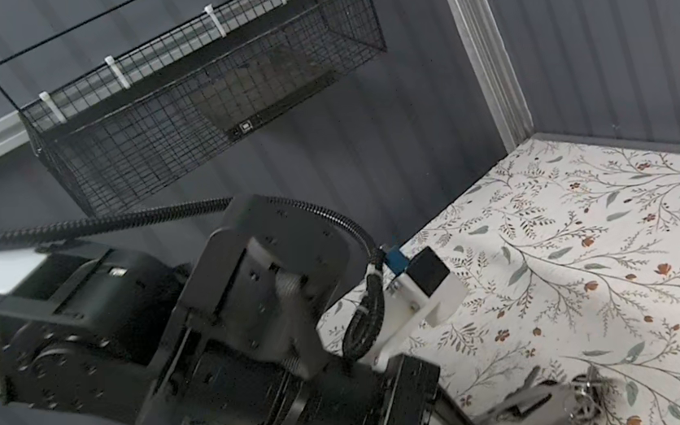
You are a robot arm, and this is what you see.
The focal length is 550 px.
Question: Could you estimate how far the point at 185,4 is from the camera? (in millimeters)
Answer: 734 millimeters

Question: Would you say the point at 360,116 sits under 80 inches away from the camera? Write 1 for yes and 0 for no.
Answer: 1

